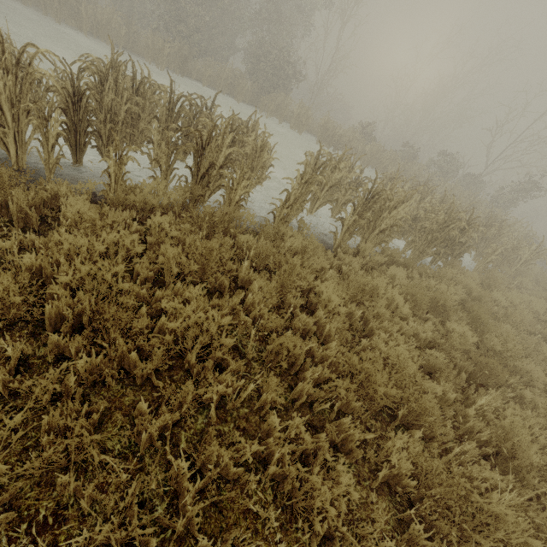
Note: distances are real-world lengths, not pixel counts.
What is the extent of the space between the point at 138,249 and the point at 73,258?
0.69 m

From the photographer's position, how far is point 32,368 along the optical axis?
8.10 feet

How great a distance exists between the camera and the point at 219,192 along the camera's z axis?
710 cm

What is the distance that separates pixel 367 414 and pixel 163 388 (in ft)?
8.31

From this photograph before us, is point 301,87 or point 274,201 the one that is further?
point 301,87

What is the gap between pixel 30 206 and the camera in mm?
3631

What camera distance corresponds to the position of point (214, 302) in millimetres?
3598

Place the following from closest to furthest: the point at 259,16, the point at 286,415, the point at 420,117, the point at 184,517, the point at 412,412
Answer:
1. the point at 184,517
2. the point at 286,415
3. the point at 412,412
4. the point at 259,16
5. the point at 420,117

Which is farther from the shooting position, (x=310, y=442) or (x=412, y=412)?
(x=412, y=412)

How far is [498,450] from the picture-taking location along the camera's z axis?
11.6ft

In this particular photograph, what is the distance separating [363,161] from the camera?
19656 mm

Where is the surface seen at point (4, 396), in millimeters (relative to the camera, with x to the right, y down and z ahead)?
(-2131, 972, 2168)

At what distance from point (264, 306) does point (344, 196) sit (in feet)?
18.7

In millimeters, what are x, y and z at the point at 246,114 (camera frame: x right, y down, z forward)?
(-1776, -10462, 18047)

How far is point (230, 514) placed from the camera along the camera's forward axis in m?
2.24

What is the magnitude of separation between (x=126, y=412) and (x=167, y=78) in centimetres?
2015

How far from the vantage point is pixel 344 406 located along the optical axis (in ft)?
11.0

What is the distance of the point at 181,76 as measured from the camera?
18.6m

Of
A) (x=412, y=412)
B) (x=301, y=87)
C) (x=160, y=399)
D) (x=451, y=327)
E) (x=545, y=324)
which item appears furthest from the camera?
(x=301, y=87)

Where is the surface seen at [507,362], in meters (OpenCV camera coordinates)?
(4.61, 1.76, 5.39)

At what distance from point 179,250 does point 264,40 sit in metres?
25.1
